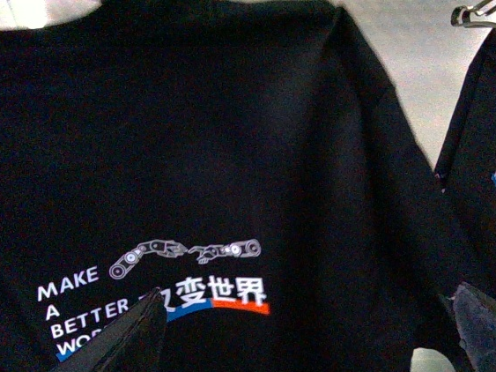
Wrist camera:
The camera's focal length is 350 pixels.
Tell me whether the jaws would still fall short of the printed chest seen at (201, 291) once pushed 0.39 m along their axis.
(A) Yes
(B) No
(B) No
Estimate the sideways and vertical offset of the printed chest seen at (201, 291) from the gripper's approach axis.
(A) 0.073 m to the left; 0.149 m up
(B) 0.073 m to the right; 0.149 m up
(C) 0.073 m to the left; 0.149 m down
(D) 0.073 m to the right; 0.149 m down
(C) 0.073 m to the left; 0.149 m down
